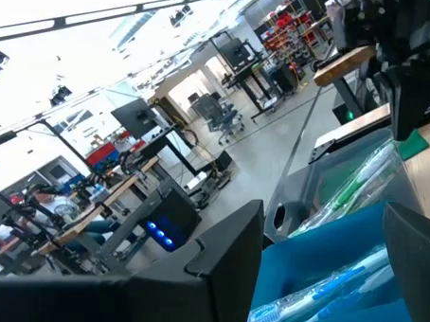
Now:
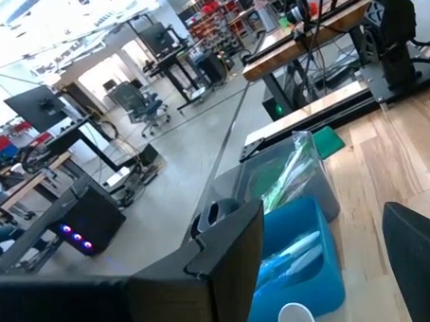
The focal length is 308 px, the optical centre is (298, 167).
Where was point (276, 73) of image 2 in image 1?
[347, 79]
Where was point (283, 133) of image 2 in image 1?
[356, 134]
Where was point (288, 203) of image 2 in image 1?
[362, 208]
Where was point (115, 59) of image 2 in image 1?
[198, 74]
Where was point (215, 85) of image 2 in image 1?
[286, 95]
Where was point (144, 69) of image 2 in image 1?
[223, 82]
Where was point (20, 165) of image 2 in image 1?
[119, 167]
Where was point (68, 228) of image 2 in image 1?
[154, 225]
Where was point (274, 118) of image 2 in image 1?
[344, 123]
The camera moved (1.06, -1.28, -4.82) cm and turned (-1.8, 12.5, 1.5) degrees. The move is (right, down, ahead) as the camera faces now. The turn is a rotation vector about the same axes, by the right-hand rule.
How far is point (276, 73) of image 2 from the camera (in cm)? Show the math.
In image 1: (347, 79)
Lens distortion: small
With the camera's turn undone = (347, 79) rotated by (1.8, -12.5, -1.5) degrees = (277, 69)
Parallax in y = 69 - 73 = -4 px, too small to triangulate
Depth by eye: about 181.3 cm
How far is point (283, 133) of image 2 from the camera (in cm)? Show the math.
In image 1: (356, 134)
Lens distortion: small
With the camera's turn undone = (356, 134) rotated by (1.8, -12.5, -1.5) degrees = (287, 124)
Parallax in y = 124 - 133 = -9 px, too small to triangulate
Depth by eye: about 70.9 cm
